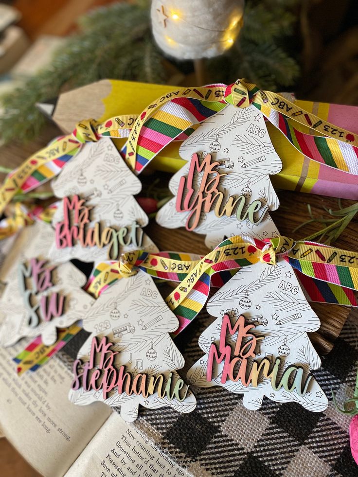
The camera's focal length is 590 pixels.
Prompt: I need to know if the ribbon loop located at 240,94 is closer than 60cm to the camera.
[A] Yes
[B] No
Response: [A] Yes

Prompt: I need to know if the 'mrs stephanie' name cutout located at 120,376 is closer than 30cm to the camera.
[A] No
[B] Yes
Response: [A] No

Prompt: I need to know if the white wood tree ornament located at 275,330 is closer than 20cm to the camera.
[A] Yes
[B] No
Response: [B] No

